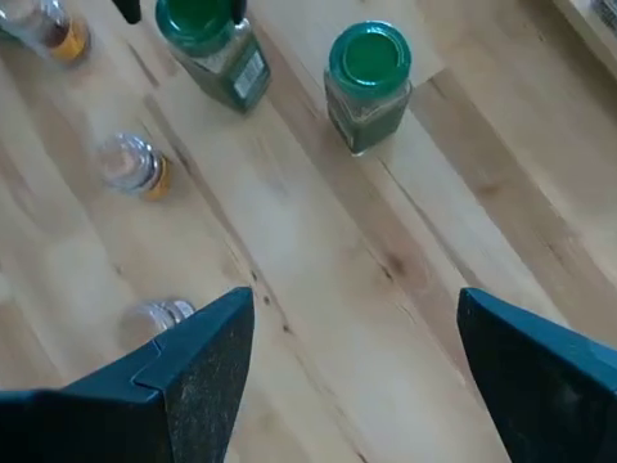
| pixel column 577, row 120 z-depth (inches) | 12.5 |
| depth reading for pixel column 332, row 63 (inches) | 9.0 |
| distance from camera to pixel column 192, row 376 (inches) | 2.7 |
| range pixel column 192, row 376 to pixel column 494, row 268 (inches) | 11.6 |
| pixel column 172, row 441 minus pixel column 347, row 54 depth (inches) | -6.5 |
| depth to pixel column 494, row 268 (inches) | 12.4 |
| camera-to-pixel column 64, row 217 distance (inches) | 13.7 |
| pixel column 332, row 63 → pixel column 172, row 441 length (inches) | 8.3 |
